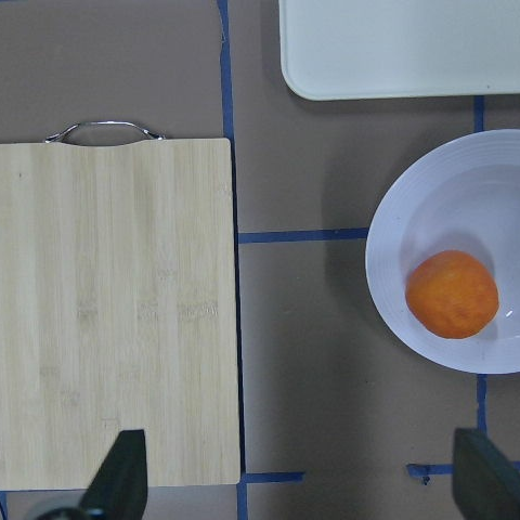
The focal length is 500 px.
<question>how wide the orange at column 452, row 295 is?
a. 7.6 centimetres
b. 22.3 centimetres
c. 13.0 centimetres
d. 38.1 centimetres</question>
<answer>a. 7.6 centimetres</answer>
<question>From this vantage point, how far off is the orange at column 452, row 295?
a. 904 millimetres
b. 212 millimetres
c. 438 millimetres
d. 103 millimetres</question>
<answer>c. 438 millimetres</answer>
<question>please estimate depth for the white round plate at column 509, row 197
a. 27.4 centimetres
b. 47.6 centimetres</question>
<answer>b. 47.6 centimetres</answer>
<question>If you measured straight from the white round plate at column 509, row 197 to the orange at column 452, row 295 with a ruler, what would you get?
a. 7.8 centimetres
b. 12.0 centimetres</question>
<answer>b. 12.0 centimetres</answer>
